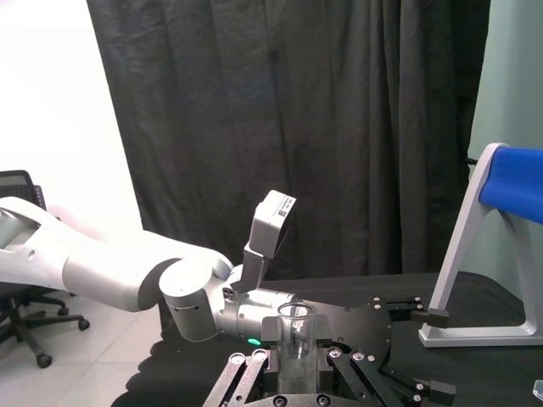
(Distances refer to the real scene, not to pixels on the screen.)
**I'd like to know the distance between the point at (334,47) and the point at (9,98).**
2165mm

**What depth does the camera see the point at (217,50) at?**
1153mm

**I'm wondering how far the point at (140,39) is from the point at (217,50).**
315mm

**What depth would a depth sensor at the camera report for the point at (140,39)?**
1223mm

**depth from camera for the point at (309,171)**
1159mm

